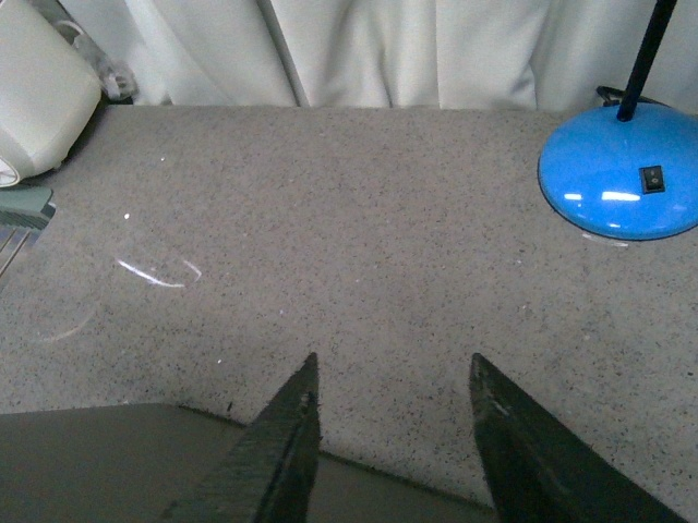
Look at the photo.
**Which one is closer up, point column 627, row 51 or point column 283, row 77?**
Point column 627, row 51

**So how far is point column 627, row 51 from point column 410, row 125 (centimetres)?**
About 20 cm

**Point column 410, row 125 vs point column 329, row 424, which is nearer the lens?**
Point column 329, row 424

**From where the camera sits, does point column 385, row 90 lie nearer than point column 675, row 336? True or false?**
False

